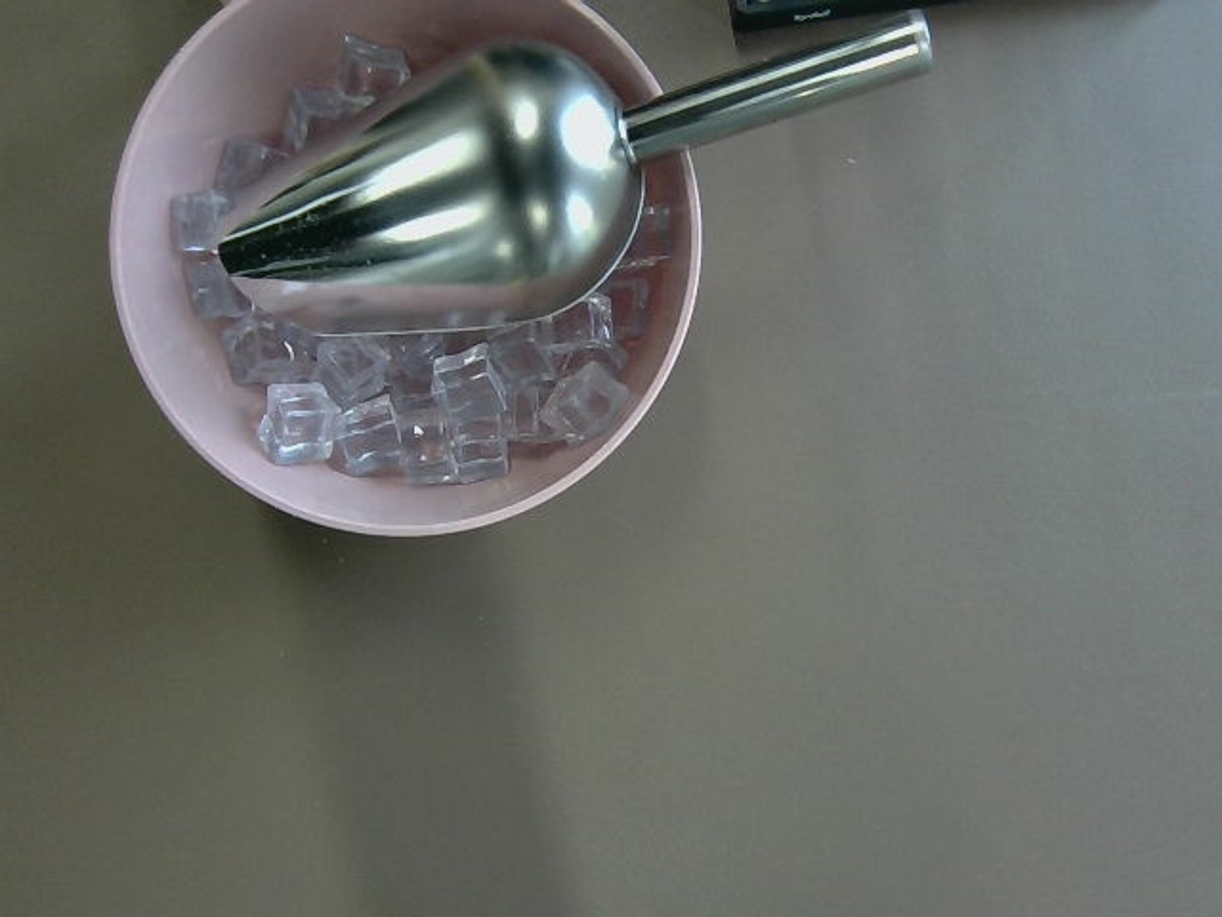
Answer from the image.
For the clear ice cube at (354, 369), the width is 3cm.
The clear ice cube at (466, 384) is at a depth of 33cm.
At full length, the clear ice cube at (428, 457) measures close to 3cm.
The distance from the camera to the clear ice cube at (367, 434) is 34cm.
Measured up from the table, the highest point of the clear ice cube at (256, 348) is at 6cm.
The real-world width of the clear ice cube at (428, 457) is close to 2cm.
